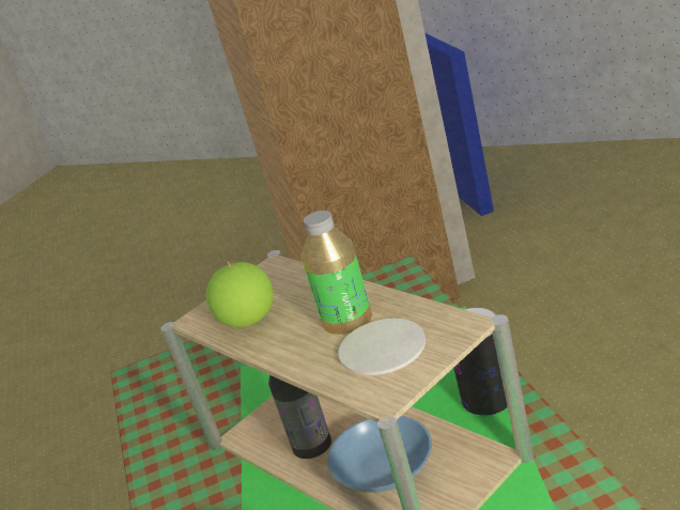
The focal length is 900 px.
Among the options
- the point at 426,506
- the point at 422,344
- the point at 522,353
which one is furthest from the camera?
the point at 522,353

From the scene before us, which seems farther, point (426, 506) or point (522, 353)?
point (522, 353)

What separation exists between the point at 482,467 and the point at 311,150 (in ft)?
5.026

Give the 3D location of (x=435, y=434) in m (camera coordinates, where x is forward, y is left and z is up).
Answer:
(1.086, -0.116, -0.218)

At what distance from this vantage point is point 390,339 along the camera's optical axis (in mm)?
945

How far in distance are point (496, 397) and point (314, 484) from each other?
0.793 feet

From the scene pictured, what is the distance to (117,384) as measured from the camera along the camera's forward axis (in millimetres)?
1372

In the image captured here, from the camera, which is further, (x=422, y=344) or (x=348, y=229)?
(x=348, y=229)

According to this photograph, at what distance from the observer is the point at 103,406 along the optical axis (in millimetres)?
2755

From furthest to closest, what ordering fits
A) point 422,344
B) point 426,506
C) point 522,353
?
point 522,353 → point 426,506 → point 422,344

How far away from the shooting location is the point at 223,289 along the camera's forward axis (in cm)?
100.7

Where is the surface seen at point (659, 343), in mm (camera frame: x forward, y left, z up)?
(2363, -841, -234)

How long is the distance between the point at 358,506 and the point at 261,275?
0.284m

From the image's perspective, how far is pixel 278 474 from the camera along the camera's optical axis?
43.11 inches

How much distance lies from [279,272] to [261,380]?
0.217 metres

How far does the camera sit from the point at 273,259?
1.176 m

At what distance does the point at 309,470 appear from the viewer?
108.6cm

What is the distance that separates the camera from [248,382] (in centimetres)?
129.0

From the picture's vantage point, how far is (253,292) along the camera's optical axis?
3.309 feet

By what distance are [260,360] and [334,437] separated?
205 millimetres

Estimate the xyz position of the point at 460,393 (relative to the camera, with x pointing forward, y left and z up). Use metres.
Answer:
(1.111, -0.149, -0.172)

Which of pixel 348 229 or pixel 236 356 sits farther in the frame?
pixel 348 229

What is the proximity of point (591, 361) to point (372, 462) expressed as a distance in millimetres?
1444
